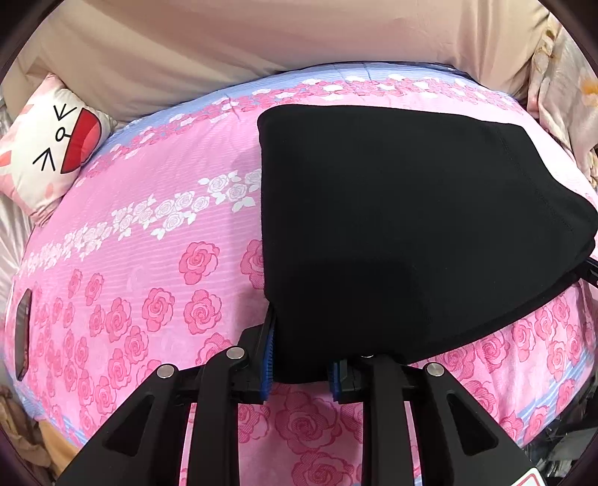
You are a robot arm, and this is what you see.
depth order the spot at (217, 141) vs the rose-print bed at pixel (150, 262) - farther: the spot at (217, 141)
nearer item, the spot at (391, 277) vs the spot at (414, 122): the spot at (391, 277)
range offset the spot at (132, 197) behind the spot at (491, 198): 13.4 cm
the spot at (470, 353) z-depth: 9.6 cm
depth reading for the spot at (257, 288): 14.2 cm
